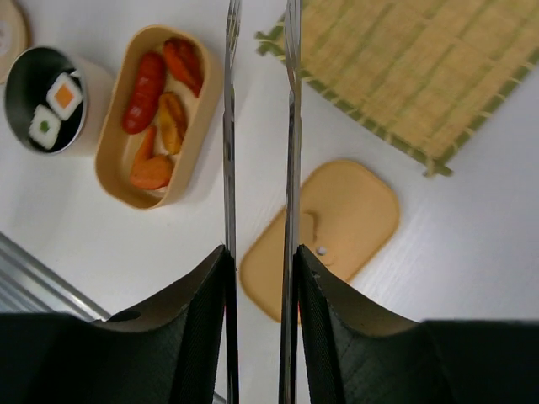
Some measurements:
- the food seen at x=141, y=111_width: 0.027 metres
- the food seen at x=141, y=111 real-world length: 0.090 metres
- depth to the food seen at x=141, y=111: 0.358 metres
